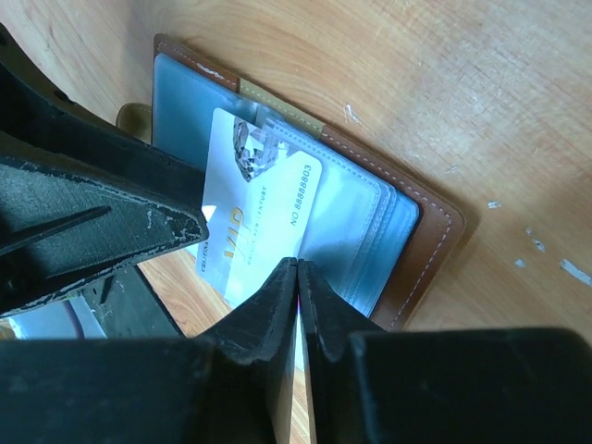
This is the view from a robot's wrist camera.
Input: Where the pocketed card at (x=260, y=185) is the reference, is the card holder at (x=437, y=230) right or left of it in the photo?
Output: right
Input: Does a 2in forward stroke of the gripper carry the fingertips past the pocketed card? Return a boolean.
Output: true
